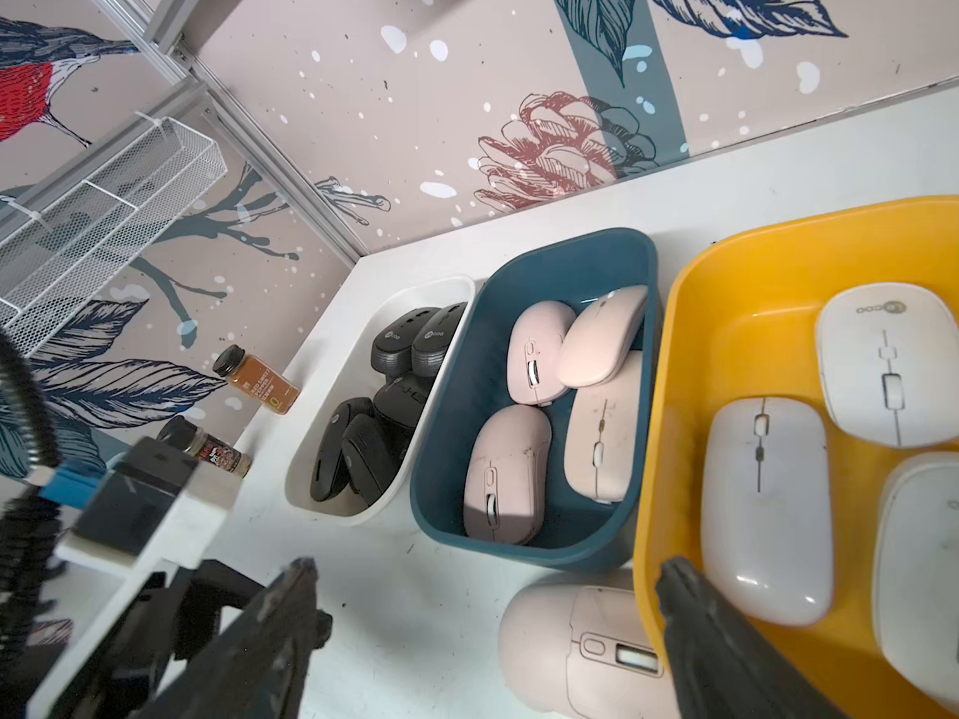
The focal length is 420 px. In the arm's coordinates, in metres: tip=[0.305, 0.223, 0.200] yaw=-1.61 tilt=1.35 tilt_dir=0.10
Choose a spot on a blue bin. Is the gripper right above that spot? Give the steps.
Blue bin: at (578, 268)
Going straight down, the gripper lands: below the picture
Error right in the picture ≈ 0.008 m
Error up in the picture ≈ 0.288 m
Picture right, in the arm's axes = (cos(yaw), sin(yaw)) = (cos(-1.61), sin(-1.61)) = (-0.039, -0.999)
Picture up, in the arm's axes = (-sin(yaw), cos(yaw)) = (0.999, -0.039)
Move = error right × picture right + error up × picture up = 0.008 × (-0.039, -0.999) + 0.288 × (0.999, -0.039) = (0.287, -0.019) m
Target = tip + move = (0.305, 0.223) + (0.287, -0.019) = (0.592, 0.204) m
Distance to move = √(0.287² + (-0.019)²) = 0.288 m
Lined up (within 0.02 m)? 0.288 ≥ 0.02, so no
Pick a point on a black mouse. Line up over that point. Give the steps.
Black mouse: at (393, 342)
Going straight down, the gripper lands: below the picture
Error right in the picture ≈ -0.188 m
Error up in the picture ≈ 0.286 m
Picture right, in the arm's axes = (cos(yaw), sin(yaw)) = (cos(-1.61), sin(-1.61)) = (-0.039, -0.999)
Picture up, in the arm's axes = (-sin(yaw), cos(yaw)) = (0.999, -0.039)
Move = error right × picture right + error up × picture up = -0.188 × (-0.039, -0.999) + 0.286 × (0.999, -0.039) = (0.293, 0.177) m
Target = tip + move = (0.305, 0.223) + (0.293, 0.177) = (0.598, 0.400) m
Distance to move = √(0.293² + 0.177²) = 0.342 m
Lined up to begin with (within 0.02 m)? 0.342 ≥ 0.02, so no
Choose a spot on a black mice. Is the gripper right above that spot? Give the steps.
Black mice: at (330, 479)
Going straight down, the gripper lands: below the picture
Error right in the picture ≈ -0.247 m
Error up in the picture ≈ 0.164 m
Picture right, in the arm's axes = (cos(yaw), sin(yaw)) = (cos(-1.61), sin(-1.61)) = (-0.039, -0.999)
Picture up, in the arm's axes = (-sin(yaw), cos(yaw)) = (0.999, -0.039)
Move = error right × picture right + error up × picture up = -0.247 × (-0.039, -0.999) + 0.164 × (0.999, -0.039) = (0.173, 0.240) m
Target = tip + move = (0.305, 0.223) + (0.173, 0.240) = (0.478, 0.463) m
Distance to move = √(0.173² + 0.240²) = 0.296 m
Lined up (within 0.02 m)? 0.296 ≥ 0.02, so no
